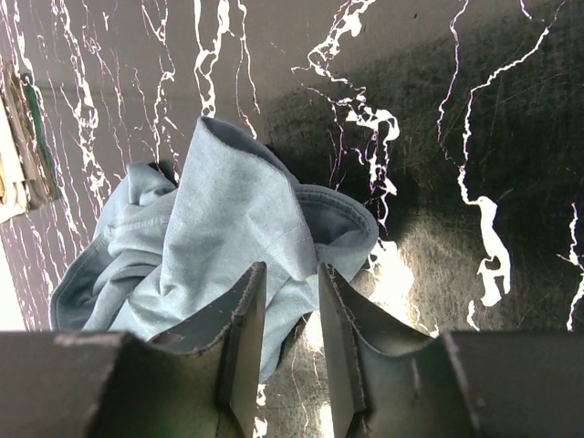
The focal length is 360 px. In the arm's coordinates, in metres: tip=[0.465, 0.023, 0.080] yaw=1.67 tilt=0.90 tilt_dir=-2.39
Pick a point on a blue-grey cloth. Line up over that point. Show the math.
Blue-grey cloth: at (169, 248)
Where the gripper would land: (327, 254)
Offset right in the picture ≈ -0.078 m
Offset up in the picture ≈ -0.002 m
Picture right, in the arm's axes = (cos(yaw), sin(yaw)) = (cos(1.67), sin(1.67)) = (-0.099, 0.995)
Picture up, in the arm's axes = (-sin(yaw), cos(yaw)) = (-0.995, -0.099)
Move = offset right × picture right + offset up × picture up = -0.078 × (-0.099, 0.995) + (-0.002) × (-0.995, -0.099) = (0.010, -0.077) m
Goal = tip + move = (0.465, 0.023) + (0.010, -0.077) = (0.475, -0.054) m
Length of the move = √(0.010² + (-0.077)²) = 0.078 m
Lined up to begin with (within 0.02 m)? 0.078 ≥ 0.02, so no
